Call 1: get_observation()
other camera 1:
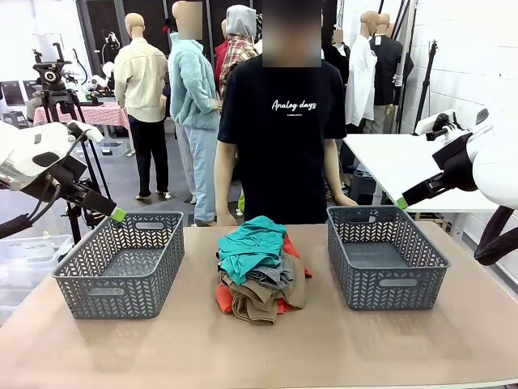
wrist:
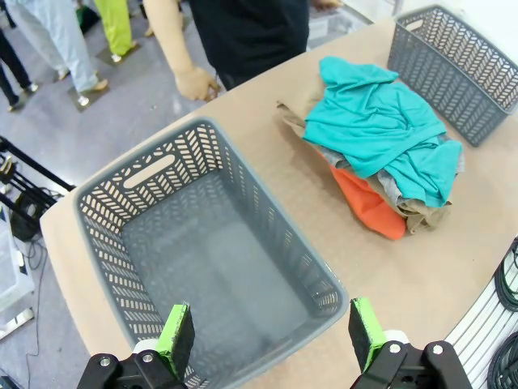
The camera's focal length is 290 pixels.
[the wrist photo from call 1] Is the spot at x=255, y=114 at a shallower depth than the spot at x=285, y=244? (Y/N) N
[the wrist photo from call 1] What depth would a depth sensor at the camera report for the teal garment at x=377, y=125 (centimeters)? It's roughly 37.4cm from the lens.
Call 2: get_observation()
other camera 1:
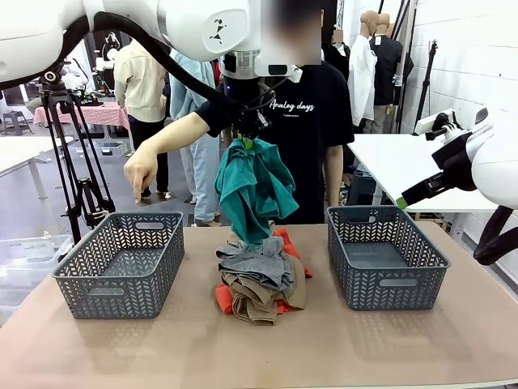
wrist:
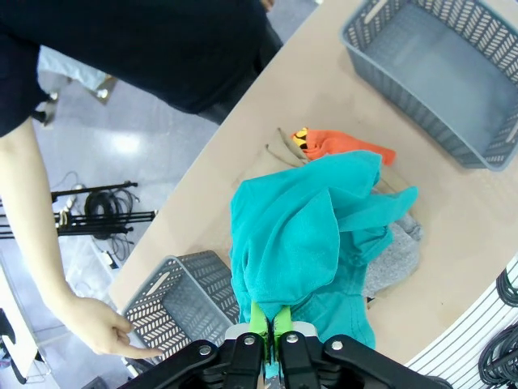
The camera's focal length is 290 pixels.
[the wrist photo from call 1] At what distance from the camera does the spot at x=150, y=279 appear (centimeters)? The depth is 41.5cm.
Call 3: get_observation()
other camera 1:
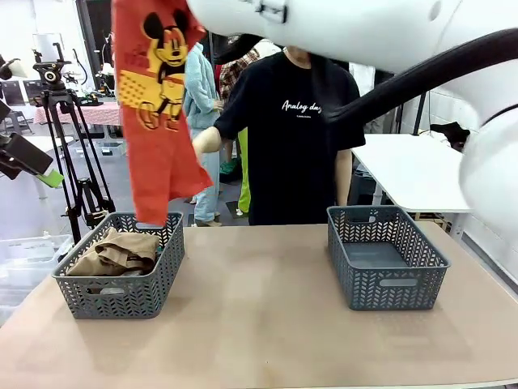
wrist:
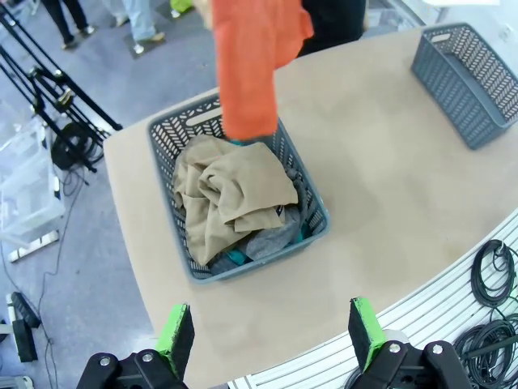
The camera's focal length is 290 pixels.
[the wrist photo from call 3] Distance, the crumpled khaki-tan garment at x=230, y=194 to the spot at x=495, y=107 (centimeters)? I get 77.8cm.
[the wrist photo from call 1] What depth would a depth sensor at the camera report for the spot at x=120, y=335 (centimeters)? The camera is 38.6cm from the spot at x=120, y=335.
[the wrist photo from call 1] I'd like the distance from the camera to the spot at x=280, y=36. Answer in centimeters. Roughly 61.5cm.
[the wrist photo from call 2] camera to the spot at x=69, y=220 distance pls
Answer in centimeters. Estimated at 110.2cm.
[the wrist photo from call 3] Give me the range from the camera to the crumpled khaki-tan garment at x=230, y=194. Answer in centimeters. Depth: 39.7cm.
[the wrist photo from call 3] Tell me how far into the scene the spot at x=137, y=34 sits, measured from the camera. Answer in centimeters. Depth: 171.8cm.
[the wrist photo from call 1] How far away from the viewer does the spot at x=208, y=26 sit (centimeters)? It's about 58.4cm away.
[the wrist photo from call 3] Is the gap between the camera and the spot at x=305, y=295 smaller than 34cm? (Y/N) N
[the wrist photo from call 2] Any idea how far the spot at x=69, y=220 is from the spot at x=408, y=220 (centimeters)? I'd say 128.7cm.
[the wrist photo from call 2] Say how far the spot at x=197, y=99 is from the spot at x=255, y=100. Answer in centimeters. I'd say 14.7cm.
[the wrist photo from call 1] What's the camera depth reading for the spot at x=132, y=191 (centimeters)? Roughly 39.8cm from the viewpoint.
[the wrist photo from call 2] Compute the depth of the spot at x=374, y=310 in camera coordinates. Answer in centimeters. Roughly 48.8cm from the viewpoint.
